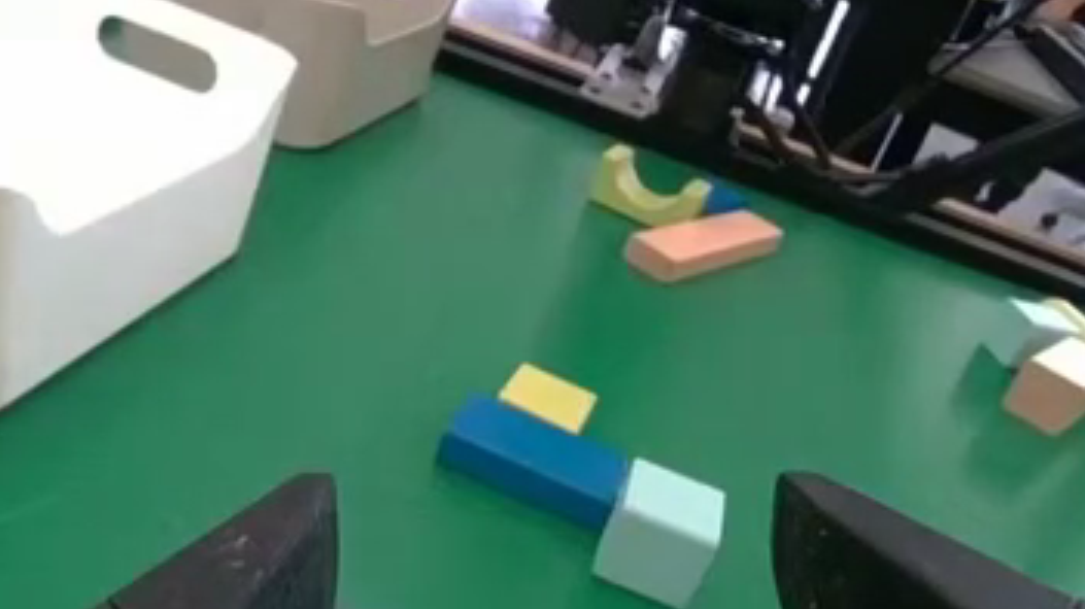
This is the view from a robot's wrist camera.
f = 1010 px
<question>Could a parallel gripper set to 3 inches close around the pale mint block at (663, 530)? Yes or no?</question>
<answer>yes</answer>
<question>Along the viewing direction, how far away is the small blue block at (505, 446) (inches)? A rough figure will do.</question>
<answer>13 inches</answer>
